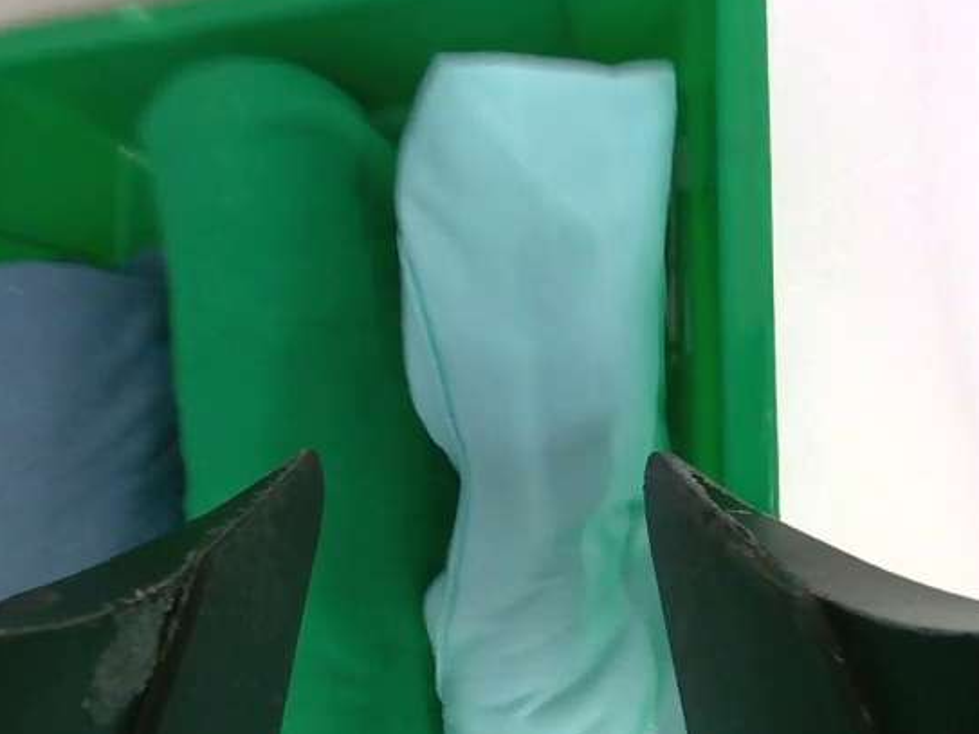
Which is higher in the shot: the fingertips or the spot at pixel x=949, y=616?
The fingertips
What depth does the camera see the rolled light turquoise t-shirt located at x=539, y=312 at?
174 mm
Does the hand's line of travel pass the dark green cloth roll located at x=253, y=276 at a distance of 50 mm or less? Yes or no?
No
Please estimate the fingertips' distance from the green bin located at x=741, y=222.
91 mm
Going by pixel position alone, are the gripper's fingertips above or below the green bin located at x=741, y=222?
Below
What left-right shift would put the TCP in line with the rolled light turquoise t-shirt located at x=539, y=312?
15 mm to the right
